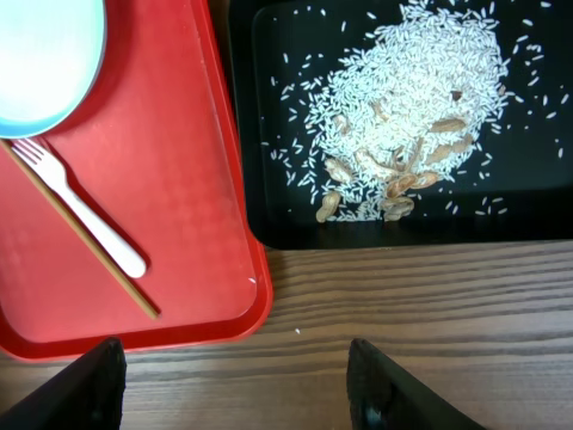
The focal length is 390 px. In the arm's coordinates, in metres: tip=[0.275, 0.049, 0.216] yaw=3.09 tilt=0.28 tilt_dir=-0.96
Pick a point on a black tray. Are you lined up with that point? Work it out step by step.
Black tray: pixel (561, 195)
Where the gripper would land: (286, 201)
Offset right in the picture ≈ 0.192 m
Offset up in the picture ≈ 0.012 m
Picture right, in the arm's axes = (cos(yaw), sin(yaw)) = (cos(3.09), sin(3.09)) = (-0.999, 0.052)
Picture up, in the arm's axes = (-sin(yaw), cos(yaw)) = (-0.052, -0.999)
Move = offset right × picture right + offset up × picture up = 0.192 × (-0.999, 0.052) + 0.012 × (-0.052, -0.999) = (-0.192, -0.002) m
New position = tip + move = (0.275, 0.049) + (-0.192, -0.002) = (0.083, 0.047) m
Length of the move = √((-0.192)² + (-0.002)²) = 0.192 m
Lined up (within 0.02 m)? 0.192 ≥ 0.02, so no
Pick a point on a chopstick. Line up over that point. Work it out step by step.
Chopstick: pixel (99, 252)
Where the gripper would land: (286, 201)
Offset right in the picture ≈ -0.166 m
Offset up in the picture ≈ -0.053 m
Picture right, in the arm's axes = (cos(yaw), sin(yaw)) = (cos(3.09), sin(3.09)) = (-0.999, 0.052)
Picture up, in the arm's axes = (-sin(yaw), cos(yaw)) = (-0.052, -0.999)
Move = offset right × picture right + offset up × picture up = -0.166 × (-0.999, 0.052) + (-0.053) × (-0.052, -0.999) = (0.169, 0.044) m
New position = tip + move = (0.275, 0.049) + (0.169, 0.044) = (0.444, 0.093) m
Length of the move = √(0.169² + 0.044²) = 0.175 m
Lined up before moving (within 0.02 m)? 0.175 ≥ 0.02, so no
